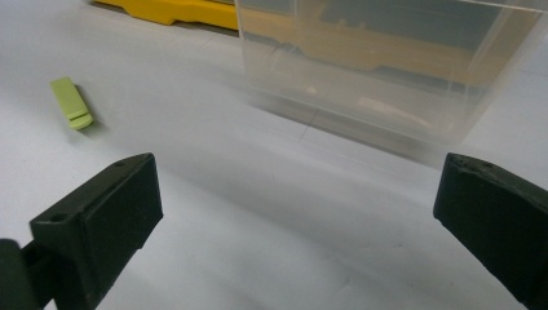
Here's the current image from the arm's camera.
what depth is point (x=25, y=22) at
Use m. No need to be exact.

approx. 0.28 m

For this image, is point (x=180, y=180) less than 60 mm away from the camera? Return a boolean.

false

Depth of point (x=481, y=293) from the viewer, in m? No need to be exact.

approx. 0.11 m

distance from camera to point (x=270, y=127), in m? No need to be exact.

approx. 0.18 m

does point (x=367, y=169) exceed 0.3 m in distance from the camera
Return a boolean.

false

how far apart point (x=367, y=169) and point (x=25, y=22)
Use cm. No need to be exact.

approx. 35 cm

